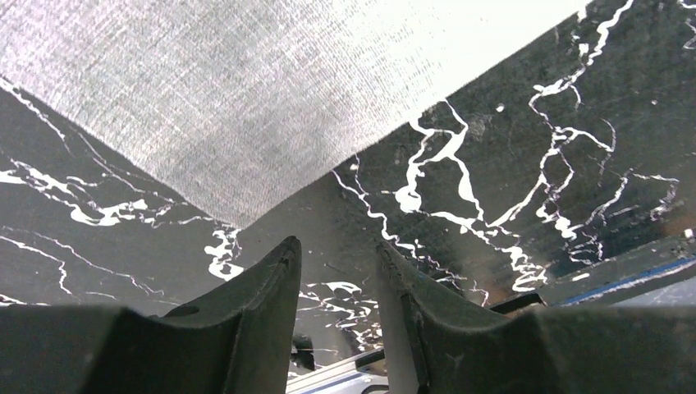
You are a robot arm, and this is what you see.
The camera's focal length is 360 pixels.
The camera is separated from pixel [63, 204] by 14 centimetres.
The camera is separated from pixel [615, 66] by 13 centimetres.
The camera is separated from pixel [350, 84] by 12 centimetres.
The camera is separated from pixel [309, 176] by 15 centimetres.
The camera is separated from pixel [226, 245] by 18 centimetres.
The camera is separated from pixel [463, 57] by 12 centimetres.
